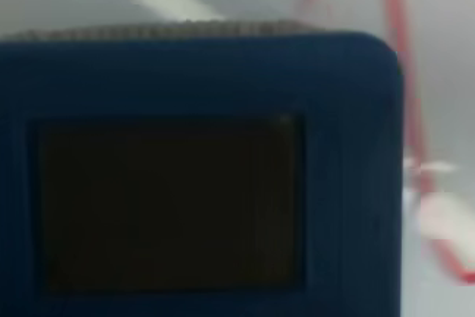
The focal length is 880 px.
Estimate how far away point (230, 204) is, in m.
0.097
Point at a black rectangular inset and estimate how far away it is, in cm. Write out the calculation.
Position in the image: (160, 204)
Endpoints: (42, 208), (302, 201)
Size in pixels = √((302 − 42)² + (208 − 201)²) = 260 px
True size ≈ 2.9 cm
Depth = focal length × true size / size in pixels = 880 × 2.9 / 260 = 9.8 cm
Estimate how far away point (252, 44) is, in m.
0.095
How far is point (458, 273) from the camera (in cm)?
14.0
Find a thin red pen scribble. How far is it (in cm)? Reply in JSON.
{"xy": [398, 24], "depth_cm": 13.4}
